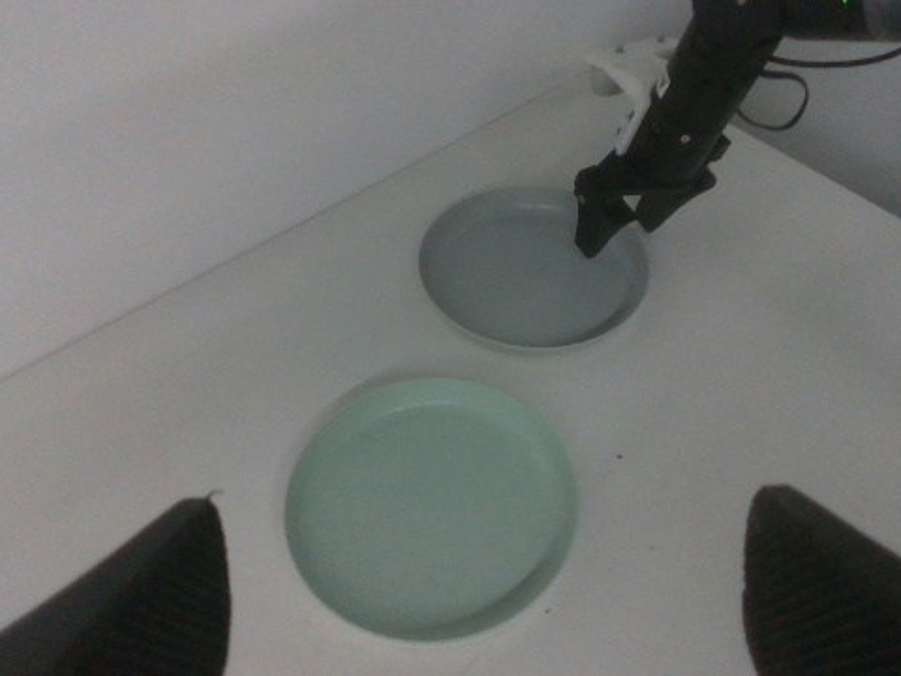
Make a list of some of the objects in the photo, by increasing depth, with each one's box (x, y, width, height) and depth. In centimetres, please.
1. light green plate: [285, 379, 291, 261], 56.7 cm
2. gray plate: [419, 188, 229, 159], 72.9 cm

